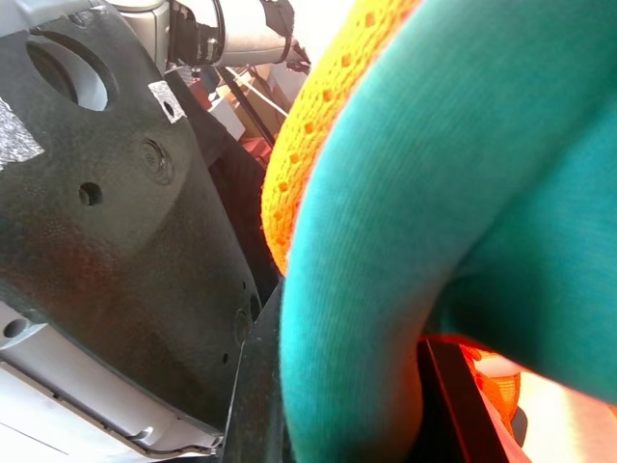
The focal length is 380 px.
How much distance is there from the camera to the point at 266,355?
6.4 cm

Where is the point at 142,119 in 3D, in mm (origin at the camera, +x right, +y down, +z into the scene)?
(-89, -62, 207)

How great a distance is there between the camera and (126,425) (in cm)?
17.1

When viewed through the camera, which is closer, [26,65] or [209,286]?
[26,65]

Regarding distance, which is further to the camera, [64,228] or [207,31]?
[207,31]

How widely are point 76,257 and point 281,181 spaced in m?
0.117

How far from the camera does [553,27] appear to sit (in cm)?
4.0

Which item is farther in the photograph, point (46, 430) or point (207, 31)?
point (207, 31)

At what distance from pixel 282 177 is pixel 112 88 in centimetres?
17.3

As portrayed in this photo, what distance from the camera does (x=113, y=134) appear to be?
0.183 meters

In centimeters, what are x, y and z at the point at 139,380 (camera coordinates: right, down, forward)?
(-7.3, 6.6, 16.7)

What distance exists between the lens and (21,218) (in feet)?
0.427

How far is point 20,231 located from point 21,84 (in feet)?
0.209

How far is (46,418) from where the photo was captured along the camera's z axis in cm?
15.2

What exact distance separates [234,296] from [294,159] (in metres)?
0.200

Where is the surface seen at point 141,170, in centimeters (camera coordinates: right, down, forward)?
(-8.2, -3.1, 19.2)

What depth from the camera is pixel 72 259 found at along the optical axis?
0.472 feet

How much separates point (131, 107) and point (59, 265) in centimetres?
10.1

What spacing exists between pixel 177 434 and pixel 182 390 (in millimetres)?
25

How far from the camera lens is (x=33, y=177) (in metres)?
0.138

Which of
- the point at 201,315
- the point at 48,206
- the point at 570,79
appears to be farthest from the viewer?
the point at 201,315

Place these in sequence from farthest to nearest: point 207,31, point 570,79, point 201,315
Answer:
point 207,31
point 201,315
point 570,79

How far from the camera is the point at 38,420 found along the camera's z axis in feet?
0.497
